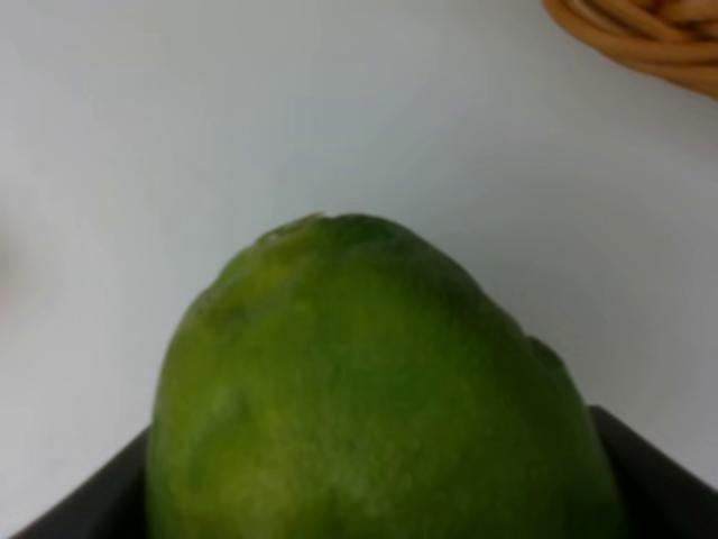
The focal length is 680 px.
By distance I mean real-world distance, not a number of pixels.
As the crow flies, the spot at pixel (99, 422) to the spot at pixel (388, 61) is 123 mm.
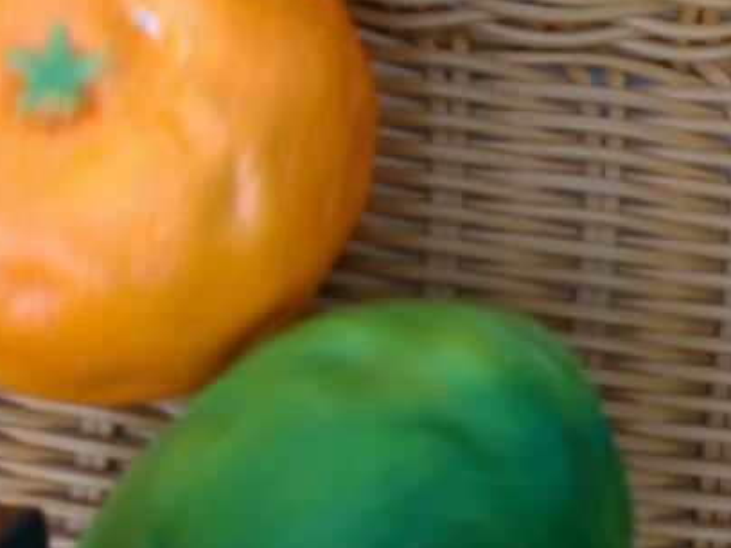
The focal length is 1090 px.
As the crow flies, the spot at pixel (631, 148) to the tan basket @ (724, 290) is 31 mm.
